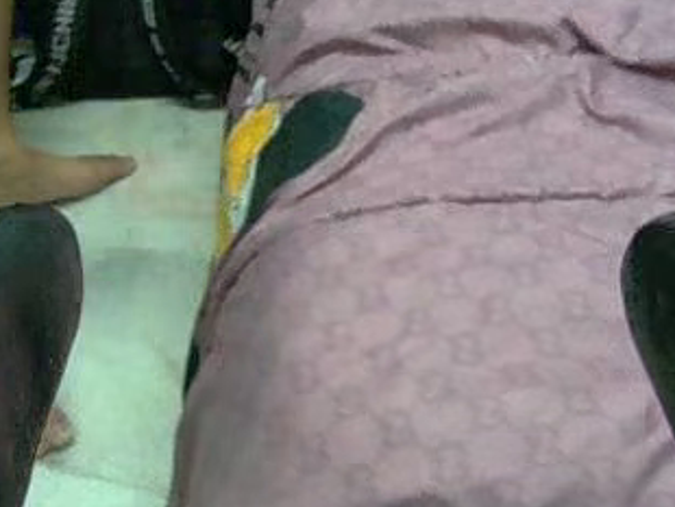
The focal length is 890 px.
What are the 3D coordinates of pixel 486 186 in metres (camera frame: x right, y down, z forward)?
(0.075, -0.035, 0.452)

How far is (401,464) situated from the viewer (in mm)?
333

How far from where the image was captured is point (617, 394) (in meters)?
0.34

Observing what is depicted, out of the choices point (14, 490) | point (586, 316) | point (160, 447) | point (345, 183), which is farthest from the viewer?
point (160, 447)

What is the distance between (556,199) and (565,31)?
16.0 centimetres

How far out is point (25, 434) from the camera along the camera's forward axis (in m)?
0.09

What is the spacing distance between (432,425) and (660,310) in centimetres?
25.1

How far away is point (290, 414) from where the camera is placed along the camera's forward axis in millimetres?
367

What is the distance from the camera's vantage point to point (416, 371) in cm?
36.1

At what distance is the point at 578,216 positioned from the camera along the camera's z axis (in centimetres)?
42.9

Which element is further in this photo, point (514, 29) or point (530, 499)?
point (514, 29)

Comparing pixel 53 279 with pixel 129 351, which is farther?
pixel 129 351

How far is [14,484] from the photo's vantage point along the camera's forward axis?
0.272ft

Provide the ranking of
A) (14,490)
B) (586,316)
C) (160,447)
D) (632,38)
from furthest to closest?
(160,447) → (632,38) → (586,316) → (14,490)

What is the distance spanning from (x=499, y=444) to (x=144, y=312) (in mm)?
703

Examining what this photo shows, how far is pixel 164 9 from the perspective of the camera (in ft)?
3.90

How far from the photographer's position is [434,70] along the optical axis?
1.787ft

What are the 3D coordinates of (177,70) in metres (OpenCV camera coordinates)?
(-0.228, -0.260, 1.236)

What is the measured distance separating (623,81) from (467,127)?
104 millimetres

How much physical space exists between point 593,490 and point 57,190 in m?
0.88

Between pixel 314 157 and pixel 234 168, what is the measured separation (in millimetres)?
125

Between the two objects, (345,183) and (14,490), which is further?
(345,183)

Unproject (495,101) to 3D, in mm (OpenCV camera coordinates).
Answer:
(90, -88, 509)
